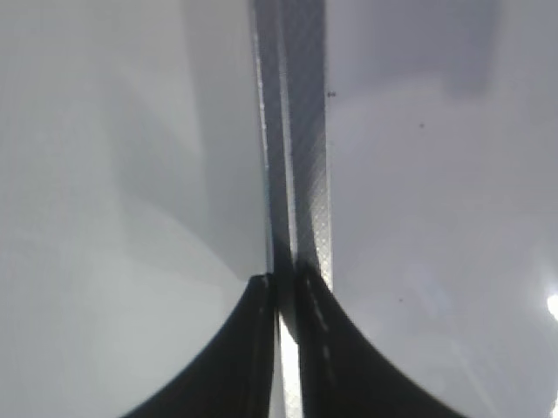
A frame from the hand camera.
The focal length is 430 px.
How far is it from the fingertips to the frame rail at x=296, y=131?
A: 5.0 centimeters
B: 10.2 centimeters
A: 5.0 centimeters

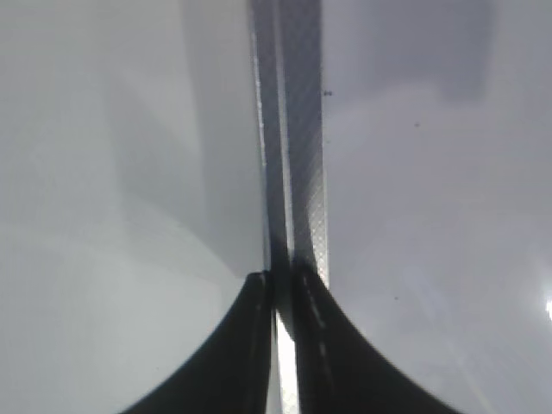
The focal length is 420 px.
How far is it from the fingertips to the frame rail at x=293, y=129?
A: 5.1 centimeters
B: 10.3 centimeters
A: 5.1 centimeters

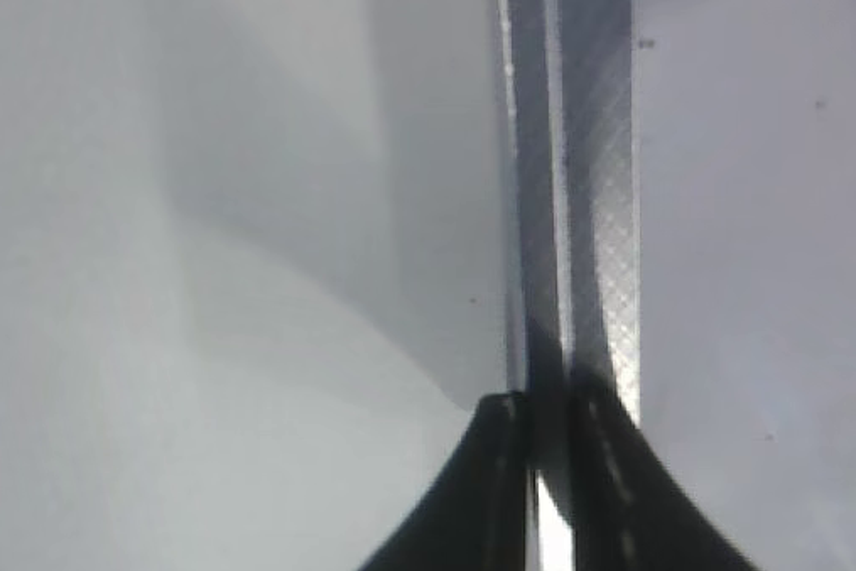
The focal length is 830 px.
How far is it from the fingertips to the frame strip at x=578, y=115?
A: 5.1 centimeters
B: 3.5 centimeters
A: 5.1 centimeters

